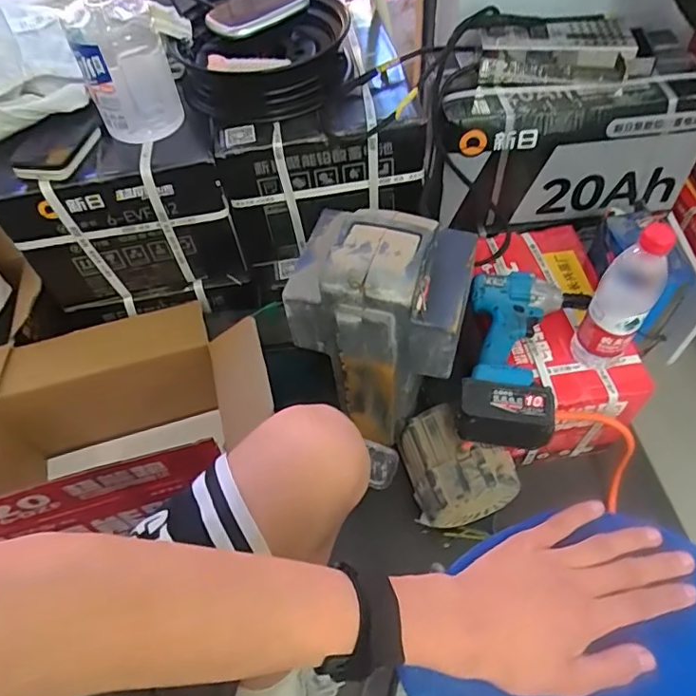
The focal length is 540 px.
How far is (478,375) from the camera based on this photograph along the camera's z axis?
66.5cm

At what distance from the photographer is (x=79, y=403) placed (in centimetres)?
80.3

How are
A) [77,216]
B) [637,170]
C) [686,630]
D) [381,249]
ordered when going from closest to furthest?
[686,630] < [381,249] < [77,216] < [637,170]

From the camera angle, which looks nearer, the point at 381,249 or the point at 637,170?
the point at 381,249

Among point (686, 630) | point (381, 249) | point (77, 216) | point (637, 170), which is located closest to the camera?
point (686, 630)

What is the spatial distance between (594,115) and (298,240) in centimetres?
47.1

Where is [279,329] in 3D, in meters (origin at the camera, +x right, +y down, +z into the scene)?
(-0.110, -0.030, 0.886)

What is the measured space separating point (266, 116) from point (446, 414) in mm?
471

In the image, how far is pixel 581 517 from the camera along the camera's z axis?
39.5 cm

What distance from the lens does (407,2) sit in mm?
1728

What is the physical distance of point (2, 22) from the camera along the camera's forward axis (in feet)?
2.21

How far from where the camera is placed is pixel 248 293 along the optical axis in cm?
83.8

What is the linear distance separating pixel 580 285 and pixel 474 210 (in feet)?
0.67

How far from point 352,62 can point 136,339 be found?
51.1 cm

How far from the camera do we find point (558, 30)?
29.74 inches

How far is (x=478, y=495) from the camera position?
720 mm

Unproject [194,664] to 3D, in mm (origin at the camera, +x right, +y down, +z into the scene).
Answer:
(-67, 138, 248)

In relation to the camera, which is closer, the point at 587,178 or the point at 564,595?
the point at 564,595

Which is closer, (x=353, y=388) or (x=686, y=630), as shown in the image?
(x=686, y=630)

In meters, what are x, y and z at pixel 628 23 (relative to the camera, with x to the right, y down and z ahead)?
(0.407, -0.473, 0.757)

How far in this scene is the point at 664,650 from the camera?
1.147 feet

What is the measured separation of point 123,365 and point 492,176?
0.60 metres

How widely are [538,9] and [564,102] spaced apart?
0.756 ft
